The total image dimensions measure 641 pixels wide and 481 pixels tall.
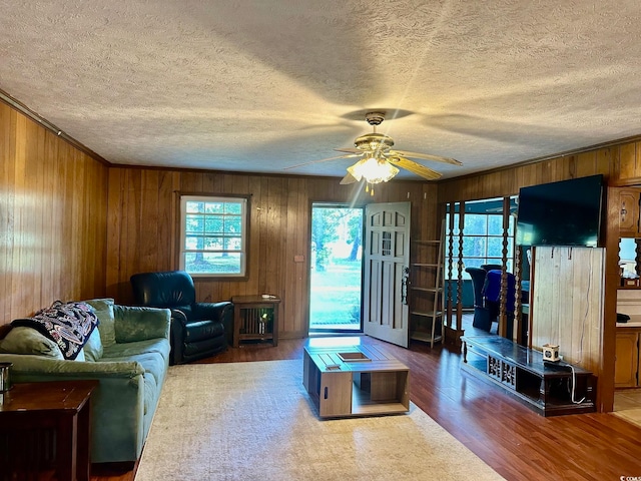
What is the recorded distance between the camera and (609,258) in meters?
3.74

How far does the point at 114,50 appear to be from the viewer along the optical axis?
206 centimetres

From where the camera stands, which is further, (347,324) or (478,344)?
(347,324)

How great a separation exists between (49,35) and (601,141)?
4097 millimetres

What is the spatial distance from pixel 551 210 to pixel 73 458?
437cm

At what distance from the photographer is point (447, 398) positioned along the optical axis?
13.2 ft

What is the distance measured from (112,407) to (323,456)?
54.9 inches

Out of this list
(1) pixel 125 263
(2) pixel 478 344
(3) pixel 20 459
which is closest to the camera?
(3) pixel 20 459

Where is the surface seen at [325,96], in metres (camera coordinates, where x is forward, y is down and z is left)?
(2.67, -0.91, -0.03)

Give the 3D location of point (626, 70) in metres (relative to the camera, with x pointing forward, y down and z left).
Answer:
(2.16, -0.86, -1.56)

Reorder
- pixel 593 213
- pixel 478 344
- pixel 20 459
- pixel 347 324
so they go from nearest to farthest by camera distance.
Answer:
pixel 20 459
pixel 593 213
pixel 478 344
pixel 347 324

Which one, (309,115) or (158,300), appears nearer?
(309,115)

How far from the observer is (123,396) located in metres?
2.59

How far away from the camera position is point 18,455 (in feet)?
8.38

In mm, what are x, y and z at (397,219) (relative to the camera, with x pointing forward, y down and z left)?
(6086, -295, -1100)

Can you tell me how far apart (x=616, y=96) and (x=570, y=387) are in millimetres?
2633

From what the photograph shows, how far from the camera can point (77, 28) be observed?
1.84 meters

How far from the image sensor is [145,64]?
7.30 ft

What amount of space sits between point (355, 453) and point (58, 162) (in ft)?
11.5

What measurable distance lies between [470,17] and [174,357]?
443cm

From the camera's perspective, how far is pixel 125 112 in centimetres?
315

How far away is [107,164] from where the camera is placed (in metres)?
5.51

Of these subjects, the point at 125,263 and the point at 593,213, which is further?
the point at 125,263
